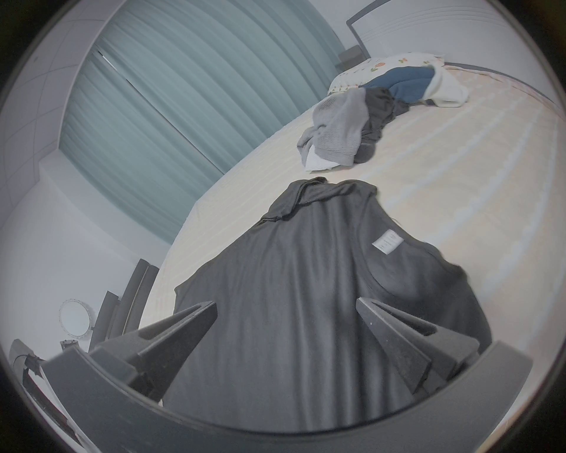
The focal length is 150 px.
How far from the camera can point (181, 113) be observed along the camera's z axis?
1071 millimetres

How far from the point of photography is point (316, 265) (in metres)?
0.198

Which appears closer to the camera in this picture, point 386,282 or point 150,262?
point 386,282

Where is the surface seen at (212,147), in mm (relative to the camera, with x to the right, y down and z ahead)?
(-691, -792, 1342)

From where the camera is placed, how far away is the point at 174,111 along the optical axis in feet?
3.433

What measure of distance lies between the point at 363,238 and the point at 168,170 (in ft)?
6.528

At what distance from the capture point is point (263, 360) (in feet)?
0.514

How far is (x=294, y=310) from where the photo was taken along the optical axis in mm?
178

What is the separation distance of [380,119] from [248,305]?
479 mm

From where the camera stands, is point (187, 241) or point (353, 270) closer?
point (353, 270)

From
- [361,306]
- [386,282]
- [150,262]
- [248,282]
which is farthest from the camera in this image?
[150,262]

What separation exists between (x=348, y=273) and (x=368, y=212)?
90 millimetres

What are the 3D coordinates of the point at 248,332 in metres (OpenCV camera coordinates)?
(-0.049, 0.154, 0.195)

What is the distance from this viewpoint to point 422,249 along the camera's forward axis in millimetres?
122

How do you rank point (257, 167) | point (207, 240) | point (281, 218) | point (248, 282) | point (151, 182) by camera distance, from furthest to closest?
point (151, 182) > point (257, 167) > point (207, 240) > point (281, 218) > point (248, 282)

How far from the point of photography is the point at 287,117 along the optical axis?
4.028ft

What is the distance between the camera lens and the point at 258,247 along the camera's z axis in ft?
0.989

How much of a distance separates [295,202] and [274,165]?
337 mm

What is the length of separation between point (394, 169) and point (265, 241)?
0.266m

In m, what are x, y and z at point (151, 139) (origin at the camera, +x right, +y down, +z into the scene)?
(-1.390, -0.929, 1.168)

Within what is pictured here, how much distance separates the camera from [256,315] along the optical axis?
20.6 centimetres

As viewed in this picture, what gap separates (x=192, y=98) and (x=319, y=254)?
167.6cm

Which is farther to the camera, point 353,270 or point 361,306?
point 353,270
